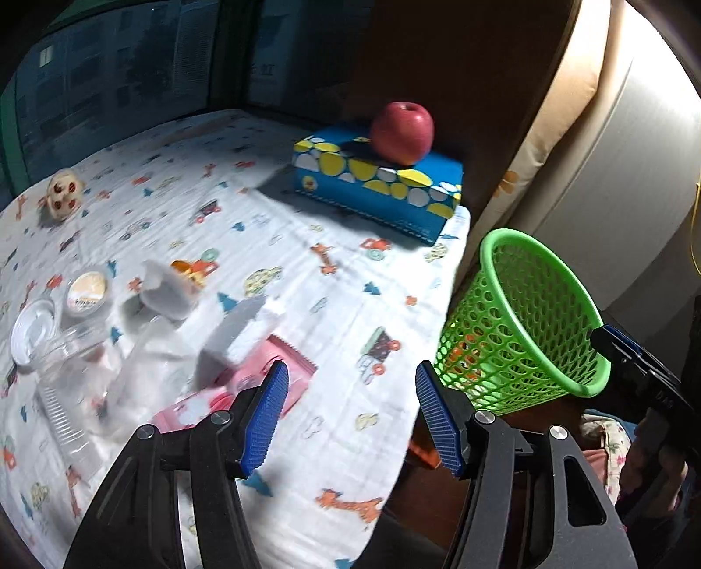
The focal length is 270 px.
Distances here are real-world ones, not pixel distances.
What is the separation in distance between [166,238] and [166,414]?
0.220 metres

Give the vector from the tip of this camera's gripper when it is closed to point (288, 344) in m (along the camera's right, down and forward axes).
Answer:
(-0.050, 0.004, 0.087)

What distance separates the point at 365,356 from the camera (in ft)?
0.776

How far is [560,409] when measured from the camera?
0.893 metres

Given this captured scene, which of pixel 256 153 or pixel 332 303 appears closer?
pixel 332 303

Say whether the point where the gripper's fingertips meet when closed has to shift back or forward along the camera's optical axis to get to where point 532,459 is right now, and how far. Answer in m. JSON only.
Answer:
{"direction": "back", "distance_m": 0.071}

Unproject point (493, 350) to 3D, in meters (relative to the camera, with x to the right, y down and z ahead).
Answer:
(0.166, 0.061, 0.277)

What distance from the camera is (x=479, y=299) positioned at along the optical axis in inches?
11.85

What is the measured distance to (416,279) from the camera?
304 mm

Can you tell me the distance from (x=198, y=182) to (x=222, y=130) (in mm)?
268

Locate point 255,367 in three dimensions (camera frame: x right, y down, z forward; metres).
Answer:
(-0.074, 0.055, 0.199)

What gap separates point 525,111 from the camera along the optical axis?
0.269m

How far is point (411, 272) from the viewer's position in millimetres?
310

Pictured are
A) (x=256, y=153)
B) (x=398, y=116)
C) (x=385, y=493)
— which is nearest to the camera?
(x=385, y=493)

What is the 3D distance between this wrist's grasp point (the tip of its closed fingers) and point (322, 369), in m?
0.097

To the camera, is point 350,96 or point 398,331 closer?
point 398,331

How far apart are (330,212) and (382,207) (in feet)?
0.239

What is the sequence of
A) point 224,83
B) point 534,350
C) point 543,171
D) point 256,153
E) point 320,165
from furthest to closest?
point 543,171
point 224,83
point 256,153
point 320,165
point 534,350

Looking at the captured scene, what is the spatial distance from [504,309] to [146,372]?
1.114 ft

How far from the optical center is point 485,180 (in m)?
0.383

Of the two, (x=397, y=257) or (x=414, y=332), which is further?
(x=397, y=257)

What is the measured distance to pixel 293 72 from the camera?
60.1 cm

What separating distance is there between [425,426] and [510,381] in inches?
10.07

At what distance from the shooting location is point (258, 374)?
7.70 inches

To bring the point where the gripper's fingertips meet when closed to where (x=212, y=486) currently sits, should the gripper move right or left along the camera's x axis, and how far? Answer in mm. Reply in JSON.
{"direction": "left", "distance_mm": 33}

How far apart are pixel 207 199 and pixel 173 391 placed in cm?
27.1

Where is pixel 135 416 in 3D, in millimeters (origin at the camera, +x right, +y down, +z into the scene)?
(-177, 98, 154)
